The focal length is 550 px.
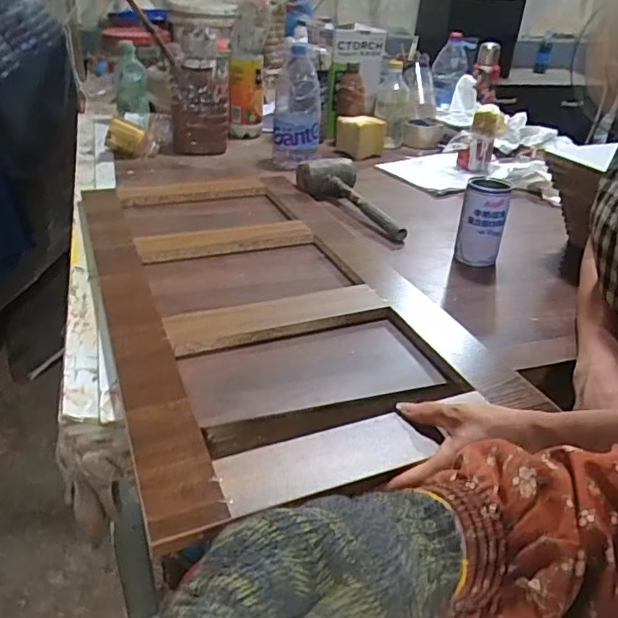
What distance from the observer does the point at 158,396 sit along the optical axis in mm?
516

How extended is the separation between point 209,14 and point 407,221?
0.888m

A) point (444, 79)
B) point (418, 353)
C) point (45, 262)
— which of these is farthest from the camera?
point (45, 262)

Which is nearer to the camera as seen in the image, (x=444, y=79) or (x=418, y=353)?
(x=418, y=353)

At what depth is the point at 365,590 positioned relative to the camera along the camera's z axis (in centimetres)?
18.3

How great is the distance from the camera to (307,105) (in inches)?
43.96

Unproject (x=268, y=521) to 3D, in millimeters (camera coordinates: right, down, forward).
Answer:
(-14, 73, 191)

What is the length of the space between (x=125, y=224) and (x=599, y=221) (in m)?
0.632

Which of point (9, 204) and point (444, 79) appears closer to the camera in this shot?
point (444, 79)

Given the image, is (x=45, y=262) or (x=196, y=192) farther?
(x=45, y=262)

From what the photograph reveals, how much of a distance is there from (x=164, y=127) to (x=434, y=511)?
1178 mm

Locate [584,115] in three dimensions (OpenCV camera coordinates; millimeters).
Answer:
(1209, -848, 2395)

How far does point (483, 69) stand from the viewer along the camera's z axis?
1448mm

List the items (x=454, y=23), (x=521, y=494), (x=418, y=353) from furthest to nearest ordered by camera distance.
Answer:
(x=454, y=23), (x=418, y=353), (x=521, y=494)

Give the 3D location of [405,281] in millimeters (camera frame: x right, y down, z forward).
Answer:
(133, -38, 752)

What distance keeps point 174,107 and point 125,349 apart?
2.421ft

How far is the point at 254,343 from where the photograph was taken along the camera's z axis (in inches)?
24.39

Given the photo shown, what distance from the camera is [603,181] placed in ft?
2.002

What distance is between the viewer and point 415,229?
2.980ft

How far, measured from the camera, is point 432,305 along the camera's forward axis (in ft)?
2.280

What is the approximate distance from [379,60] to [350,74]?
4.00 inches

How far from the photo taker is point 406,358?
2.024 ft

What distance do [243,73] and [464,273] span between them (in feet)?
2.347
